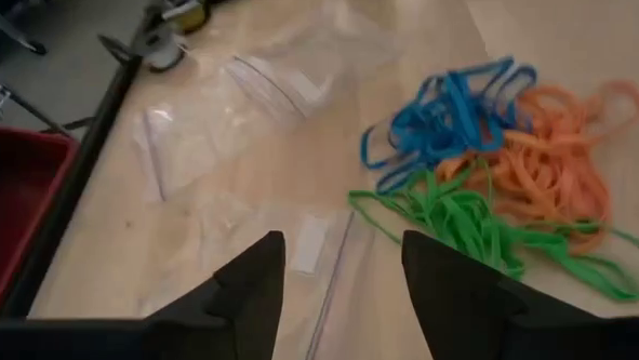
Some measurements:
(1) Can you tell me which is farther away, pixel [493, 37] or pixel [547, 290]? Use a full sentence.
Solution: In this photo, of pixel [493, 37] and pixel [547, 290], the more distant one is pixel [493, 37].
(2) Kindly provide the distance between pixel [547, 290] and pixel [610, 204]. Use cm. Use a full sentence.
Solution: The Euclidean distance from pixel [547, 290] to pixel [610, 204] measures 7.4 centimeters.
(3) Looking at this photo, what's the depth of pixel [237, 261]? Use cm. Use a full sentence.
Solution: In this image, the depth of pixel [237, 261] is roughly 8.2 centimeters.
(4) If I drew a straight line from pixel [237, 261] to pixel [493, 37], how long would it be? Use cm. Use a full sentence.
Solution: A string stretched from pixel [237, 261] to pixel [493, 37] would measure 36.8 centimeters.
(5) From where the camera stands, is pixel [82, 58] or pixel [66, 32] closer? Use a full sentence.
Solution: In this photo, of pixel [82, 58] and pixel [66, 32], the one closer to the camera is pixel [82, 58].
